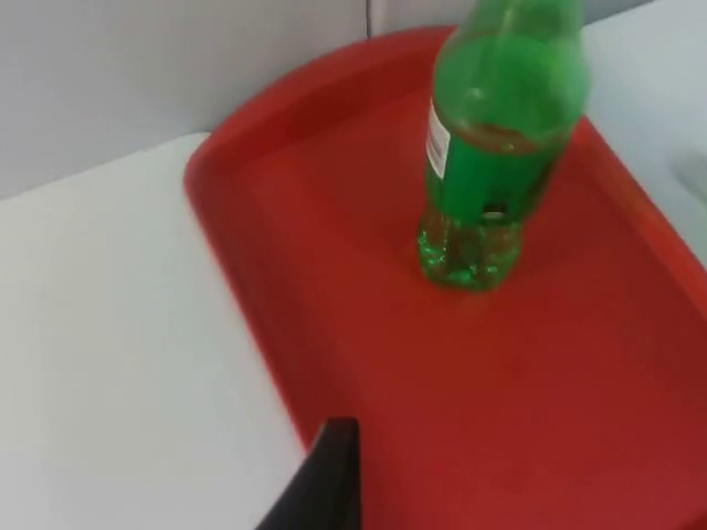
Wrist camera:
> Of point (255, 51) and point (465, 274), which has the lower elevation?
Point (465, 274)
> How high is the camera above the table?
386 mm
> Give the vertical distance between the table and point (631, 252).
0 mm
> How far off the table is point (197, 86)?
42 mm
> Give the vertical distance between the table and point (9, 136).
59 mm
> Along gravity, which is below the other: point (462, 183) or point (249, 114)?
Point (249, 114)
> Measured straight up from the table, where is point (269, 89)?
27 mm
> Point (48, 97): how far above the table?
77 mm
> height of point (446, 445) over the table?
0 mm
